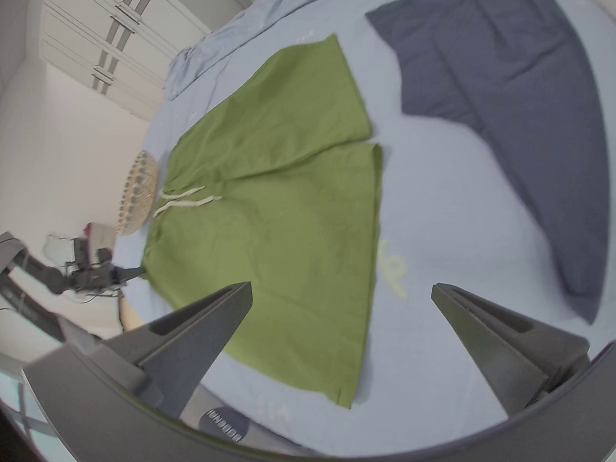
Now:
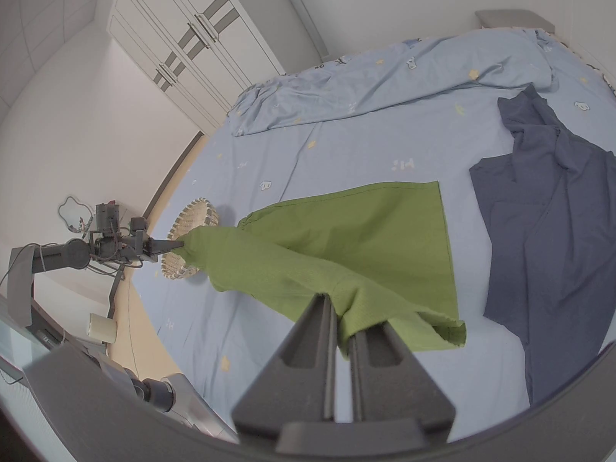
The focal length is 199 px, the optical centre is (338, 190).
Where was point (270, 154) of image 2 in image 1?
[196, 94]
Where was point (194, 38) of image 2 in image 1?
[119, 28]
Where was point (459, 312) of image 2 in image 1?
[369, 116]
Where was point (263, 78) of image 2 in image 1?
[191, 43]
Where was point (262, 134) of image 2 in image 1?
[192, 84]
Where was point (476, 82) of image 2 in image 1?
out of view
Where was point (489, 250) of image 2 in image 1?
[395, 59]
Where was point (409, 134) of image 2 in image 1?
[312, 18]
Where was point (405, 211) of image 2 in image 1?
[304, 65]
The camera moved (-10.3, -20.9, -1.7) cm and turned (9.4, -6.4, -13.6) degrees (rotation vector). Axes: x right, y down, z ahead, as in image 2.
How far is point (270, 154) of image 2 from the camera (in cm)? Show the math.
In image 1: (196, 94)
Lens distortion: too large to triangulate
Estimated depth ≈ 68.3 cm
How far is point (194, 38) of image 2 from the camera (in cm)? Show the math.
In image 1: (119, 28)
Lens distortion: too large to triangulate
Estimated depth ≈ 98.1 cm
